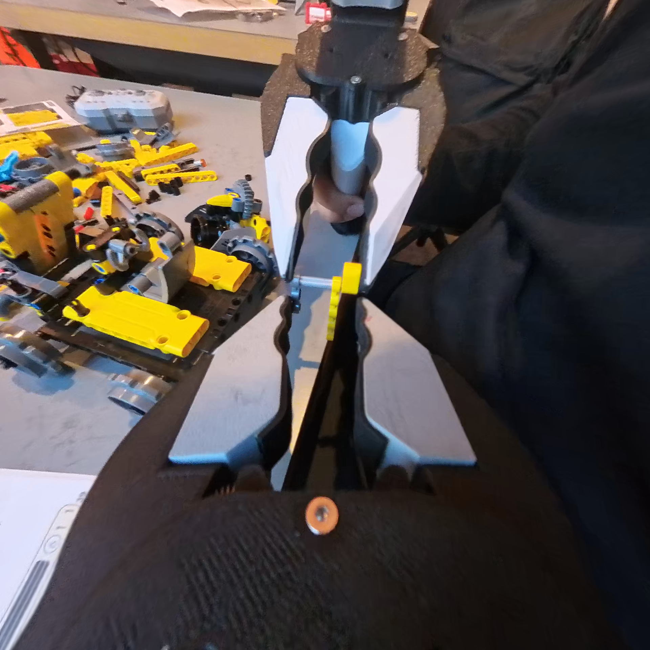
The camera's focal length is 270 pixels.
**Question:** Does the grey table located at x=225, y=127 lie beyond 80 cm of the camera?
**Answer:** no

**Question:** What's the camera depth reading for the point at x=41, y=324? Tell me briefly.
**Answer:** The z-distance from the camera to the point at x=41, y=324 is 18.1 cm.

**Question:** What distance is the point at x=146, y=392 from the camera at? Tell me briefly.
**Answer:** From the viewpoint of this photo, the point at x=146, y=392 is 12.1 cm away.

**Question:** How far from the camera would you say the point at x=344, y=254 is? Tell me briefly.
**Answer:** The z-distance from the camera to the point at x=344, y=254 is 24.4 cm.

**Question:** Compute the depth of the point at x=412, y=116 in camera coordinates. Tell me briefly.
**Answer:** Measured from the camera, the point at x=412, y=116 is 14.2 cm away.

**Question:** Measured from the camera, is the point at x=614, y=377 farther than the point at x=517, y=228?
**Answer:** no

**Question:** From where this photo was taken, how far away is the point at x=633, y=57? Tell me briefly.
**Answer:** The point at x=633, y=57 is at a depth of 11.0 cm.

